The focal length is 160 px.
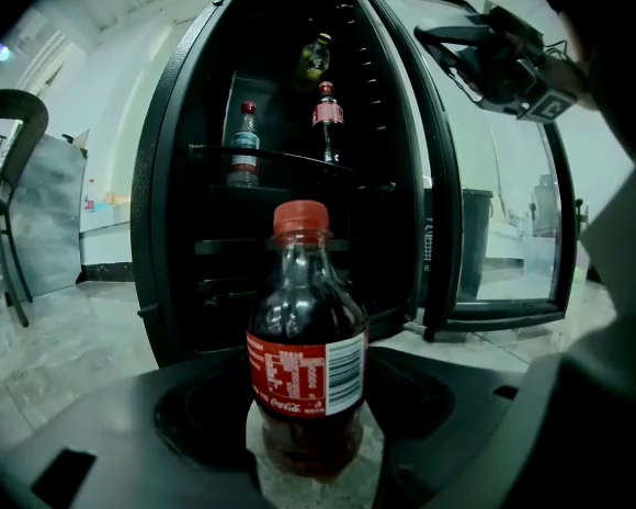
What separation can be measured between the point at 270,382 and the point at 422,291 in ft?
1.349

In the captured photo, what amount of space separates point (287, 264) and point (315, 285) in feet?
0.054

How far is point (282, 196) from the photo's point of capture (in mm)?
322

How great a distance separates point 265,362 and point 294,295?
0.030 m

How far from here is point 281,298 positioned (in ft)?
0.219

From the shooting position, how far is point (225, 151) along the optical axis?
151 mm

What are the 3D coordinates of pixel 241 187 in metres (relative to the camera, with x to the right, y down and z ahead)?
(-0.141, -0.128, 0.281)

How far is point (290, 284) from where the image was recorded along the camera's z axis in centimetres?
7.0

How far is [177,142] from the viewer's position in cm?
10.5

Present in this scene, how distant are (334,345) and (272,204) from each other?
1.004 feet

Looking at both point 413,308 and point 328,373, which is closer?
point 328,373

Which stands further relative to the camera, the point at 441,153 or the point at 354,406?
the point at 441,153

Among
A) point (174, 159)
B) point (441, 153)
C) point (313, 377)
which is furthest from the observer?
point (441, 153)

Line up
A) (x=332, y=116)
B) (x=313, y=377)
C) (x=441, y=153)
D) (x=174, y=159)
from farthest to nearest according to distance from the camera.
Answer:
(x=332, y=116), (x=441, y=153), (x=174, y=159), (x=313, y=377)

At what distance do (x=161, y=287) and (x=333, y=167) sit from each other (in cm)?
23.7

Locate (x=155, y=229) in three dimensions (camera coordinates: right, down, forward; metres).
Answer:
(-0.125, -0.021, 0.095)

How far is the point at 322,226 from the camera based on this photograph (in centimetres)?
8.2

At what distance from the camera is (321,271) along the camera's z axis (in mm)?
75

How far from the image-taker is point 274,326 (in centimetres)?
6.0

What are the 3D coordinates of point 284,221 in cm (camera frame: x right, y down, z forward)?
(-1.6, -1.7, 7.9)

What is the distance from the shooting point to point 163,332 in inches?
3.97

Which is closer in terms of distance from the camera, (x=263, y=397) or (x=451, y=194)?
(x=263, y=397)

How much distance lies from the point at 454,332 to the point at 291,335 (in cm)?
30.8
